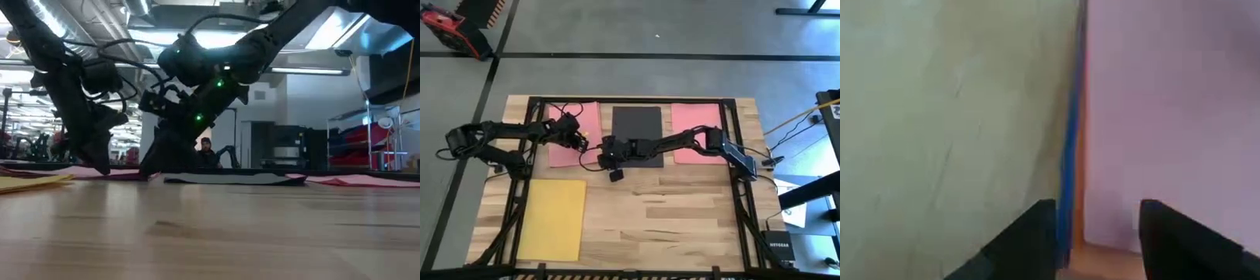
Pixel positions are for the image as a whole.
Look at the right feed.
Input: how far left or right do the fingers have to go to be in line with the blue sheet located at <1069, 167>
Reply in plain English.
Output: Close to 0.3 in left.
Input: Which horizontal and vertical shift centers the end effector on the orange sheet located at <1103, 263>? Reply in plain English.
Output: 0.1 in right and 0.6 in down should do it.
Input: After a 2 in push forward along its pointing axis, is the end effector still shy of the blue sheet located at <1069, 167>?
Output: No.
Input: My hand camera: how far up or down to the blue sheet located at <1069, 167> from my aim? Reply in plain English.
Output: Around 0.4 in up, I think.
